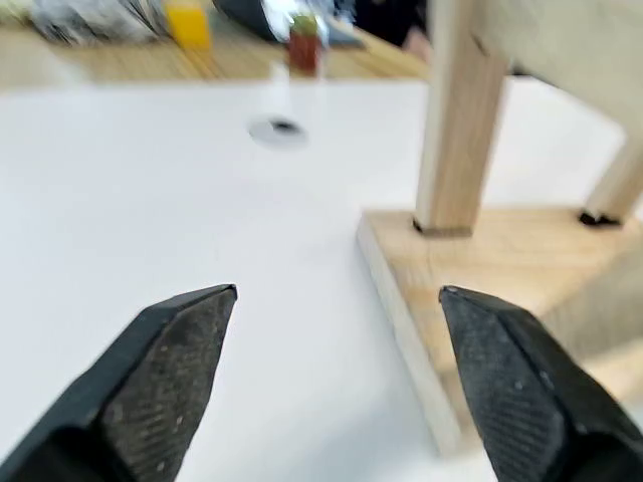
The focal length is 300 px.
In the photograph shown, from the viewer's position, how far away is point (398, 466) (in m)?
0.122

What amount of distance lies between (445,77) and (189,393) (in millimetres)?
161

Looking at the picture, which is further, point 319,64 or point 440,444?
point 319,64

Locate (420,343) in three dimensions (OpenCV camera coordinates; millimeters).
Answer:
(38, 34, 129)

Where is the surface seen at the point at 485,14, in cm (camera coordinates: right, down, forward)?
(6.2, -10.0, 12.1)

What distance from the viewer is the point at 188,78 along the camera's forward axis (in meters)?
0.400

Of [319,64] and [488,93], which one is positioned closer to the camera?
[488,93]

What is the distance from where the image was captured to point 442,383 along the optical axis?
4.51 inches

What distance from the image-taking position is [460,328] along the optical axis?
0.278ft

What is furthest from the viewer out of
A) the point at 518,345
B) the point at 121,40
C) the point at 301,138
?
the point at 121,40

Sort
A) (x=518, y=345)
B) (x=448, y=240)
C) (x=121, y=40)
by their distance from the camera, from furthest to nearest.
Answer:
(x=121, y=40) → (x=448, y=240) → (x=518, y=345)

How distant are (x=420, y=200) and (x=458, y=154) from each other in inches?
1.35

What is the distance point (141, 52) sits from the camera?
444 millimetres

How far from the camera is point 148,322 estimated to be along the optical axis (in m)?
0.065

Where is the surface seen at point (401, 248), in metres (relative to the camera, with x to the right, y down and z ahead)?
(0.043, -0.009, 0.184)

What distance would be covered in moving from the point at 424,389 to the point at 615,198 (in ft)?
0.707

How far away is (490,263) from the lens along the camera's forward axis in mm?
169

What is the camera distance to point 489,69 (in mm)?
139

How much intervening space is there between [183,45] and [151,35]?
1.80 inches

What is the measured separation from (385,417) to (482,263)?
97 millimetres

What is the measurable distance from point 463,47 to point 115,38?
0.549 metres

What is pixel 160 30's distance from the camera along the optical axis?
476mm

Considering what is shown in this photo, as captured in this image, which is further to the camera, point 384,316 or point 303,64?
point 303,64
